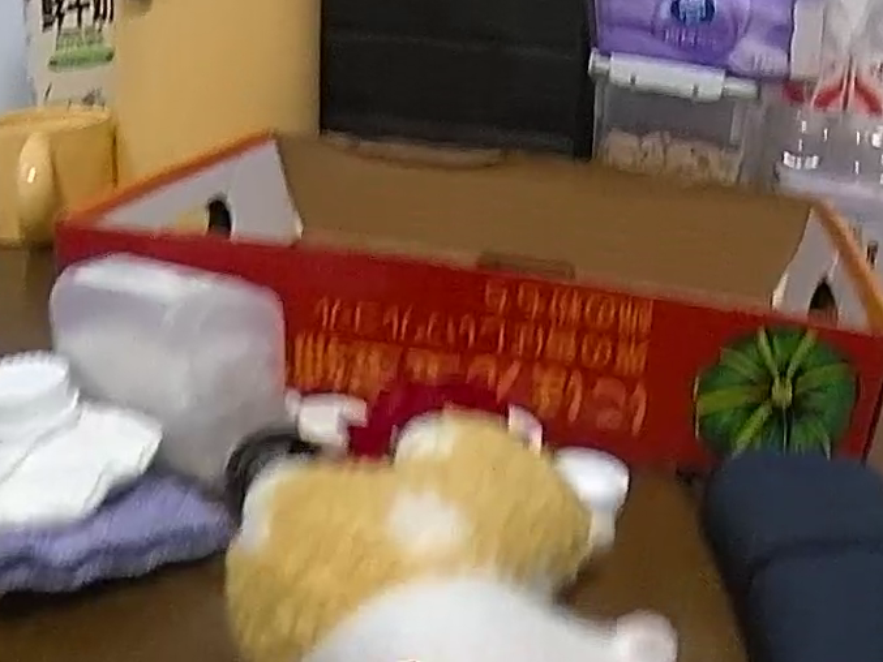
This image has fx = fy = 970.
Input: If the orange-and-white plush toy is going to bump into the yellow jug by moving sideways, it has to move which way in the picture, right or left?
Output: Left
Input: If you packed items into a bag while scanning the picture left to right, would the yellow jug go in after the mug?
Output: Yes
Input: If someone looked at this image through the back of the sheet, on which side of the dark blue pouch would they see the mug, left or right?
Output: Right
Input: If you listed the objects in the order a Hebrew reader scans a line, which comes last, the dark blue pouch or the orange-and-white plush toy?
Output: The orange-and-white plush toy
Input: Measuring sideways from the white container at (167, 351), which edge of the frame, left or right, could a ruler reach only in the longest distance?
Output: Right
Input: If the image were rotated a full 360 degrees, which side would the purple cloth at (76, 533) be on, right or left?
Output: Left
